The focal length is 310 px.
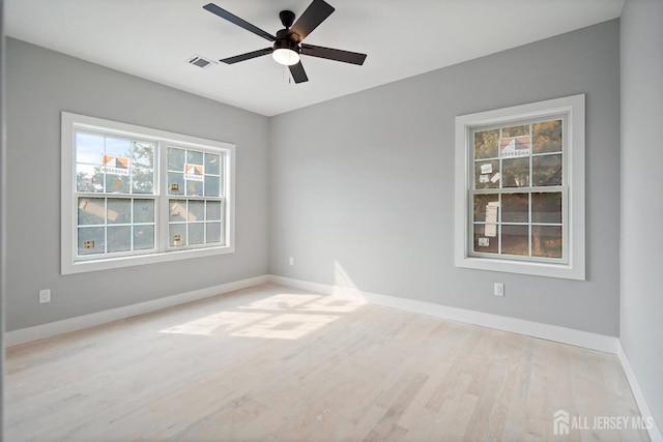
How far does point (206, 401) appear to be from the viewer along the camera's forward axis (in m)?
2.08

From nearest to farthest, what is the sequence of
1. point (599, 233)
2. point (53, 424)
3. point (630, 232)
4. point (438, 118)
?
point (53, 424) → point (630, 232) → point (599, 233) → point (438, 118)

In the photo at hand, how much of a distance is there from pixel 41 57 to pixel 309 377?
3.96 m

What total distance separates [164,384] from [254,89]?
3527mm

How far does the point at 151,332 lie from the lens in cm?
321

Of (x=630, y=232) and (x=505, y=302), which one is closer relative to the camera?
(x=630, y=232)

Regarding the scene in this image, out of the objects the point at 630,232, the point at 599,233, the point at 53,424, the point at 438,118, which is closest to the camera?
the point at 53,424

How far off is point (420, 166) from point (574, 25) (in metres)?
1.83

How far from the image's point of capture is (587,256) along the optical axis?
9.19 feet

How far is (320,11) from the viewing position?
7.10ft

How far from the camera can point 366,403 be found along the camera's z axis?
2.06m

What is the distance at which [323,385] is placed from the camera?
227 centimetres

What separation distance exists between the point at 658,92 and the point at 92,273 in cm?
492

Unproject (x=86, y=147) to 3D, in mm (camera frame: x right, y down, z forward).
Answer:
(-2746, -824, 3480)

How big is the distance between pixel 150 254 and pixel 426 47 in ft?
13.2

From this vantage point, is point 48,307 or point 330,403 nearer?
point 330,403

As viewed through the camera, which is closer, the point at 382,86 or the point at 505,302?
the point at 505,302

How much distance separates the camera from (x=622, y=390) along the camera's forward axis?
218 cm

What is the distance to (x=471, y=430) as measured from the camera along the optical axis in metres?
1.81

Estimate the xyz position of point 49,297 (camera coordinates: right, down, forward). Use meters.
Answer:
(-2.86, 0.78, 3.14)

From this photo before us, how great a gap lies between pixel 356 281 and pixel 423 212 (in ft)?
4.45

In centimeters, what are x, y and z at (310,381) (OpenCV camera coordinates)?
(-16, 120, 232)

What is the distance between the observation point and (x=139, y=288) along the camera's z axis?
3814 mm
